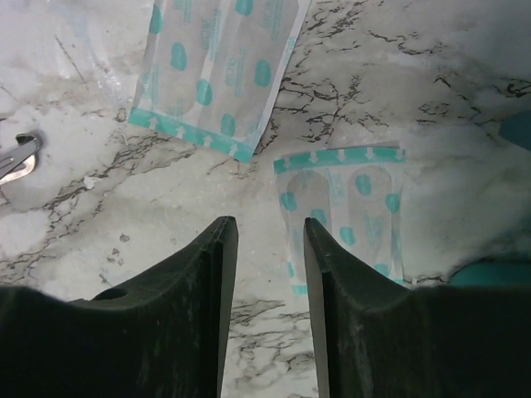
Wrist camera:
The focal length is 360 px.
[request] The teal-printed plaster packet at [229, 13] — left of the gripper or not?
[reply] yes
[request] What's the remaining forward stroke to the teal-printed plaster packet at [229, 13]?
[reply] about 74 millimetres
